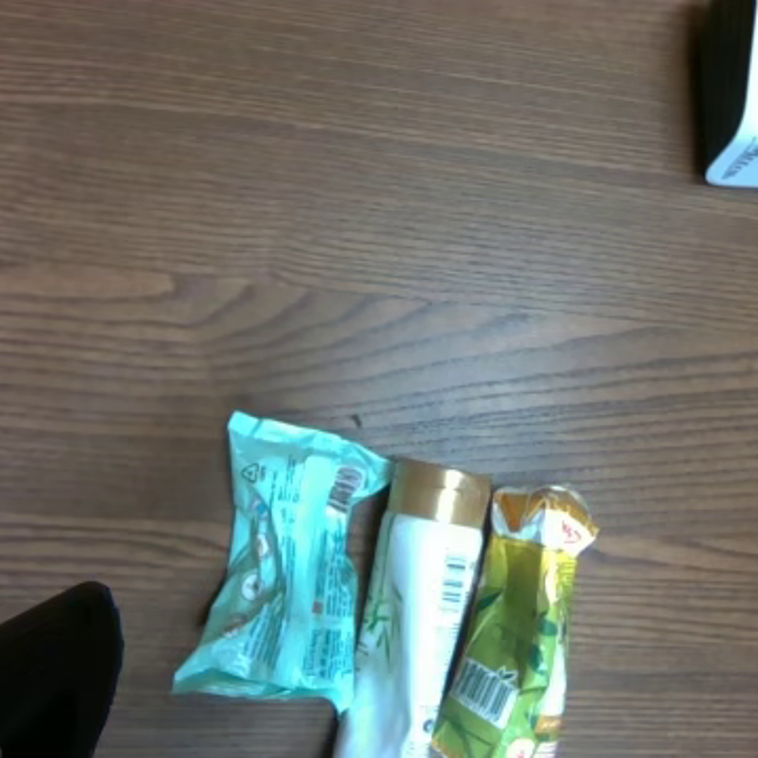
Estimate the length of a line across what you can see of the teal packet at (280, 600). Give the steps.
Real span ≈ 12.3 cm
Edge pixels: (260, 697), (317, 431)
Span in the image = sqrt((317 - 260)^2 + (697 - 431)^2) = 272 px
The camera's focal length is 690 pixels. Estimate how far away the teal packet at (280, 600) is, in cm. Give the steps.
Depth = focal length * real span / span in the image = 690 * 12.3 / 272 = 31.2 cm
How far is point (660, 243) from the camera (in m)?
0.399
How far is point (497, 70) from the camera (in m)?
0.390
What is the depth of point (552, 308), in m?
0.382
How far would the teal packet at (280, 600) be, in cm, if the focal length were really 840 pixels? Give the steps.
Depth = focal length * real span / span in the image = 840 * 12.3 / 272 = 38.0 cm
